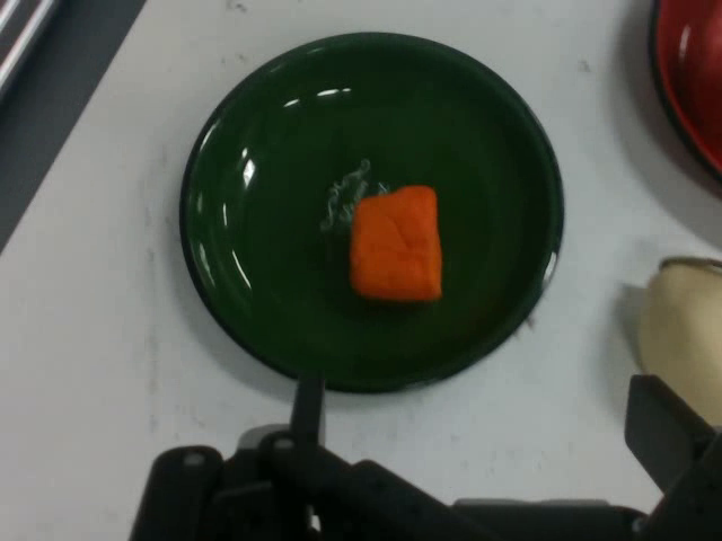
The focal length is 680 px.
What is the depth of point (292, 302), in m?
0.407
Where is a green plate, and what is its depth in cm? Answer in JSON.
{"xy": [404, 104], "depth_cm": 44.0}
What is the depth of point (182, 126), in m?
0.452
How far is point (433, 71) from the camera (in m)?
0.431
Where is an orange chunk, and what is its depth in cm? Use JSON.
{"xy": [395, 231], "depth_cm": 36.5}
